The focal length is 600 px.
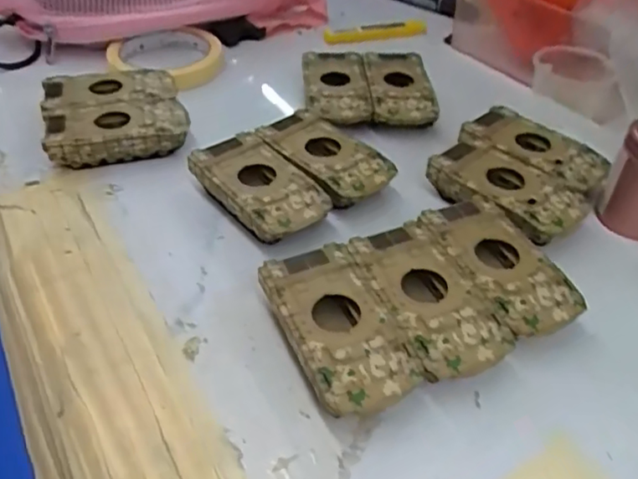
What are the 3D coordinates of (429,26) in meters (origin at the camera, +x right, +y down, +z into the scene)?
(0.107, -0.206, 0.580)

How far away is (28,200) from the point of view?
389 mm

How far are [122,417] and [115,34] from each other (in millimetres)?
392

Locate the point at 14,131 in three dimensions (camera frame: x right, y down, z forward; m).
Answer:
(-0.308, -0.110, 0.606)

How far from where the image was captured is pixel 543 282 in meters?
0.317

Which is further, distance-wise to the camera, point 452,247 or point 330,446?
point 452,247

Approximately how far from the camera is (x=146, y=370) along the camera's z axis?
0.292 metres

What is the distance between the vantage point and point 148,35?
54.3cm

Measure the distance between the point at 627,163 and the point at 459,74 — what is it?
27.1cm

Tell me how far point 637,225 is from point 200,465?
0.970ft

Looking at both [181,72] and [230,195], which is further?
[181,72]

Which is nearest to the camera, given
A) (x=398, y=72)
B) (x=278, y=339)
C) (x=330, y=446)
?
(x=330, y=446)

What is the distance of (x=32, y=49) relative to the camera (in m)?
0.552

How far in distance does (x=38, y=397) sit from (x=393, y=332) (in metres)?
0.170

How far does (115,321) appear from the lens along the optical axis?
1.018ft

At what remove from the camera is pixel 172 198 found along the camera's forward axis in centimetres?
40.2

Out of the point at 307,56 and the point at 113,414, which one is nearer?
the point at 113,414

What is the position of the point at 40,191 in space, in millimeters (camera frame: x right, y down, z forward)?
(-184, -32, 397)

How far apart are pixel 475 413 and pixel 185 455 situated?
135 mm

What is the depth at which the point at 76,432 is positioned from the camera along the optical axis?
27.1 cm

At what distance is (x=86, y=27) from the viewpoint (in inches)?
20.76

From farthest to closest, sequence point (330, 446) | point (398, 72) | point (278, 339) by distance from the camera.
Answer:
1. point (398, 72)
2. point (278, 339)
3. point (330, 446)
